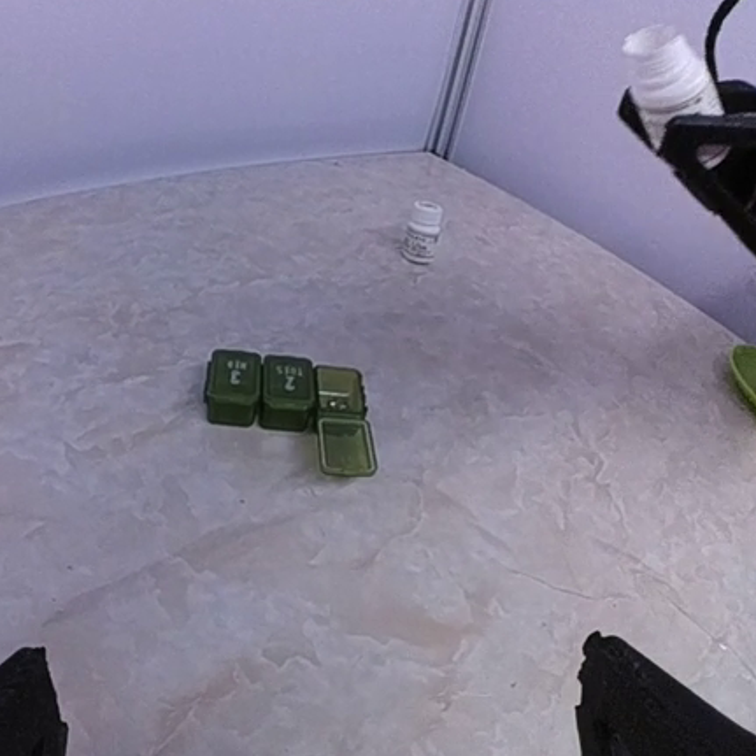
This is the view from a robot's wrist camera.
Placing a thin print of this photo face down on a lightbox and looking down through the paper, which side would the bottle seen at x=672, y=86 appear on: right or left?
left
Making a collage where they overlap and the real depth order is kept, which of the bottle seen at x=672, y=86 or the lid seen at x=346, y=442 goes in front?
the bottle
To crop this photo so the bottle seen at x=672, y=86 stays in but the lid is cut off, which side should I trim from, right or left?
left
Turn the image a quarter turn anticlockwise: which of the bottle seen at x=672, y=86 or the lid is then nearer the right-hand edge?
the lid
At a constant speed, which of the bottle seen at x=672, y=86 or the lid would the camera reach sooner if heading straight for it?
the bottle
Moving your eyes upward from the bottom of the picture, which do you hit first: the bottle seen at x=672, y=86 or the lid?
the lid
